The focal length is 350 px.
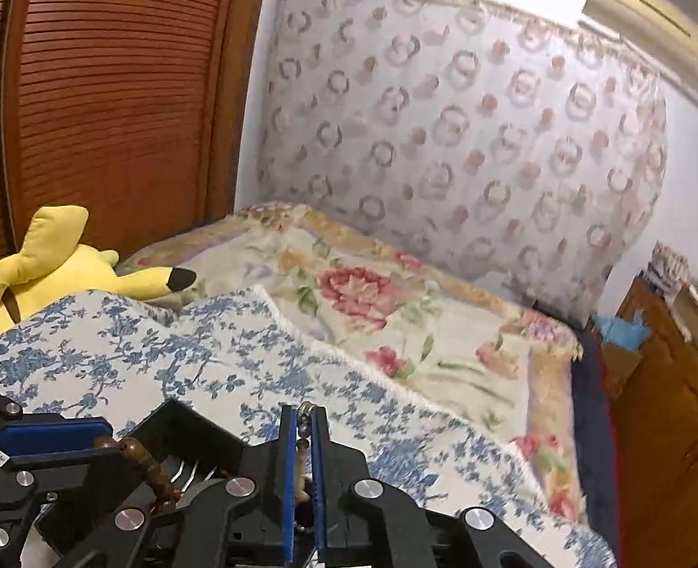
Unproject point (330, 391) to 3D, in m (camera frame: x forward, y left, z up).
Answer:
(0.646, 0.033, -0.200)

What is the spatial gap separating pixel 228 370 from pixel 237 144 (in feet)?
6.597

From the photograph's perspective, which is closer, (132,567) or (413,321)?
(132,567)

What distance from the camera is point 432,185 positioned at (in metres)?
1.853

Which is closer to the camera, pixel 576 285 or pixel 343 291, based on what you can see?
pixel 343 291

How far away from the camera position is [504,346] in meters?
0.987

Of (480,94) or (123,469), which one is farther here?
(480,94)

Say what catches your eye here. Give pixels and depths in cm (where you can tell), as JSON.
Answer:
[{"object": "open black box", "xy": [190, 432], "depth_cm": 20.0}, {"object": "slatted wooden door", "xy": [75, 87], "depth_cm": 55.7}, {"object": "brown wooden beads", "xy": [144, 461], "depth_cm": 12.4}, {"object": "thin necklace", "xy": [303, 449]}, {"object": "plush toy", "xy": [46, 271], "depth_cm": 45.1}, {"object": "quilt", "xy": [248, 357], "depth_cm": 60.0}]

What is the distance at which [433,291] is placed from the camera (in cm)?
116.3

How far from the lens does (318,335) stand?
82.7 cm

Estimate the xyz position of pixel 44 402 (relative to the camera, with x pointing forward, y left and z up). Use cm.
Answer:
(21.1, 26.4, -9.5)

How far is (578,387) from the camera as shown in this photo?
0.894 meters

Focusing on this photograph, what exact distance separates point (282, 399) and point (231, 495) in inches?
9.34

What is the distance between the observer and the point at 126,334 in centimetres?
31.4

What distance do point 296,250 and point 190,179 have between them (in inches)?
17.98

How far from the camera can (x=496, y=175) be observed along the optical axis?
170.7 cm

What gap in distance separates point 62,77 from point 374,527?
0.955 m

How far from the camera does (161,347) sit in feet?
1.015
